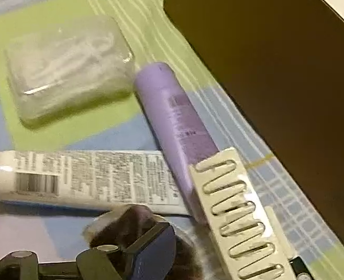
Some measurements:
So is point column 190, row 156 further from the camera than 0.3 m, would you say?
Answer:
no
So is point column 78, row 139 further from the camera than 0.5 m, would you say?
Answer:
no
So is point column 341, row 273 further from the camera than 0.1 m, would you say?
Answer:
yes
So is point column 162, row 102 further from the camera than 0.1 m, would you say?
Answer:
yes
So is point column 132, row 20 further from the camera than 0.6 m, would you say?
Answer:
no
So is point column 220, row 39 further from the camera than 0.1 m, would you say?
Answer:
yes
